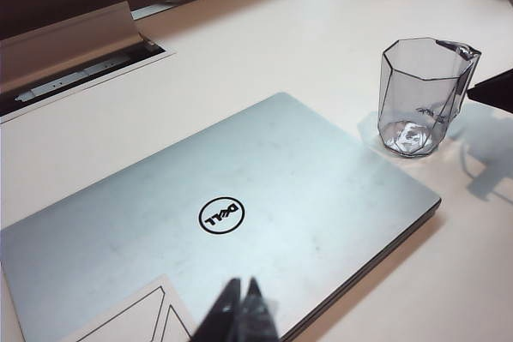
### How far is it, along the gripper's heading, from the fingertips to the cup near (425, 71)?
326 mm

### I need the distance between the fingertips and the laptop near (273, 196).
260 mm

### Measured only along the gripper's pointing direction, how far away from the fingertips is the round Dell logo near (221, 215)?
199 mm

### Which way is the round Dell logo near (221, 215) from the fingertips, left or right, and how far?
Left: 45 mm

### Left of the end effector or right of it, where's the cup near (425, 71)?
Right

